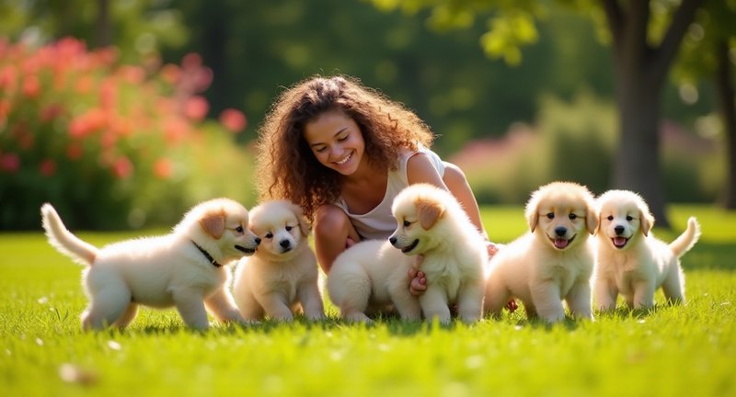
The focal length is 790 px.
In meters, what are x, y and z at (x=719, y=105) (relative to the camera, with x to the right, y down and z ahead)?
(8.03, -2.13, 18.03)

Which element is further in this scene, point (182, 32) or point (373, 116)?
point (182, 32)

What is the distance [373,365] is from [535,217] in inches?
69.2

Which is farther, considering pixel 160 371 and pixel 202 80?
pixel 202 80

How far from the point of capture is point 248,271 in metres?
4.56

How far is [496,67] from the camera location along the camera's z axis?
36031 millimetres

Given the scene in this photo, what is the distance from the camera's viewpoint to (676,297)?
4.82 metres

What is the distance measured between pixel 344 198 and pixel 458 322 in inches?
70.9

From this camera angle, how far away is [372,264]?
172 inches

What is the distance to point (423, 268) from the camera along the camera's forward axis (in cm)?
409

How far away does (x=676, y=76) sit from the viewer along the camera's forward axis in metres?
17.1

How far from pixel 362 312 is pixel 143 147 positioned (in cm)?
957

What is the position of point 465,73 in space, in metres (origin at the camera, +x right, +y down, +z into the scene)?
(4.45, -5.71, 35.91)

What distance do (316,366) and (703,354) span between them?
1.44 m

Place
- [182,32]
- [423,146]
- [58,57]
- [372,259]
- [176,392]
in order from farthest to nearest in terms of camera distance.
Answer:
[182,32] → [58,57] → [423,146] → [372,259] → [176,392]

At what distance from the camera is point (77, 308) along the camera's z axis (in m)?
4.99

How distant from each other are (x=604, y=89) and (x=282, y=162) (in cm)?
3127

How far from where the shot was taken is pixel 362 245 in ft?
14.9

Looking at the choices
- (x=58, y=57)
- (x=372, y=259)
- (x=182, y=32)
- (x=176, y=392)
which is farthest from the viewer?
(x=182, y=32)

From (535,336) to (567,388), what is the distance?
889mm

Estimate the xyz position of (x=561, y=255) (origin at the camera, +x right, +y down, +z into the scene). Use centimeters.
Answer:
(101, 29, 411)

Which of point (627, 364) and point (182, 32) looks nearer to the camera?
point (627, 364)

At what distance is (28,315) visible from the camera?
462cm
